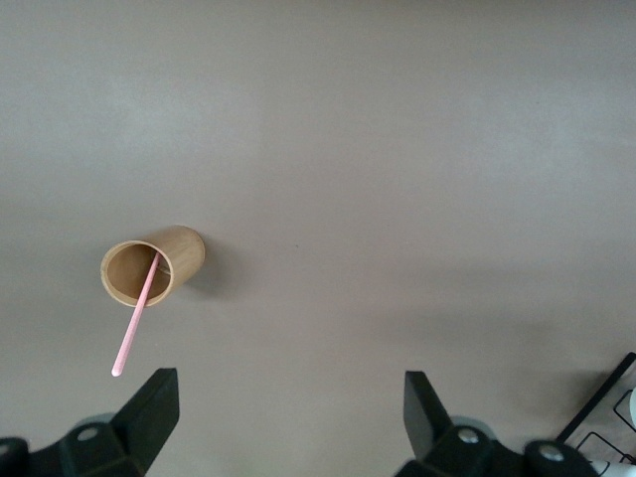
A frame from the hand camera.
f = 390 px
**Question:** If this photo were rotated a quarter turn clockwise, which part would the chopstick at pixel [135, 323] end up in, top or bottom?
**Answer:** Top.

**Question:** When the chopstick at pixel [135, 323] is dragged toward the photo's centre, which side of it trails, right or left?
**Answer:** Left.

